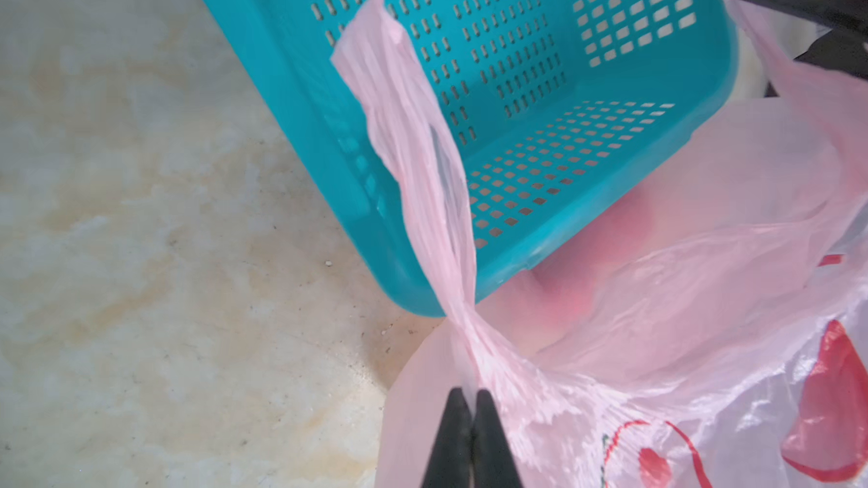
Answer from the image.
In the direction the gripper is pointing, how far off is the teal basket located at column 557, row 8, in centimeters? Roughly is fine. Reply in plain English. Moving straight along its axis, the tool tip reaches the level of the teal basket located at column 557, row 8 after 23 cm.
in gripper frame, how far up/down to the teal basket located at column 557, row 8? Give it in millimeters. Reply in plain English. In the tool frame, the vertical correction needed to align with the teal basket located at column 557, row 8 is 104 mm up.
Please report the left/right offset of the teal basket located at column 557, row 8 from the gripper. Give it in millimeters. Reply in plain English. The side offset from the fingertips to the teal basket located at column 557, row 8 works out to 79 mm right.
